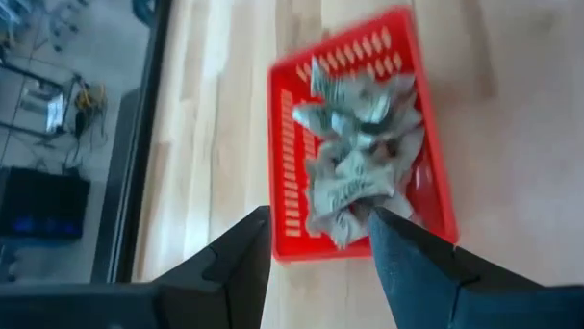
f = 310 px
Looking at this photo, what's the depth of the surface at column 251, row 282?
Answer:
about 7.5 centimeters
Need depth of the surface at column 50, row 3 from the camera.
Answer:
about 389.2 centimeters
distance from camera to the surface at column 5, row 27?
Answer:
about 362.8 centimeters
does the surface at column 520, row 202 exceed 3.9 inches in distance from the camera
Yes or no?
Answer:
yes
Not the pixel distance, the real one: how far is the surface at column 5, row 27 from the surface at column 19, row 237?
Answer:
about 298.9 centimeters
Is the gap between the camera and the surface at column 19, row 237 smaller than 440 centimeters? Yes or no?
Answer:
yes
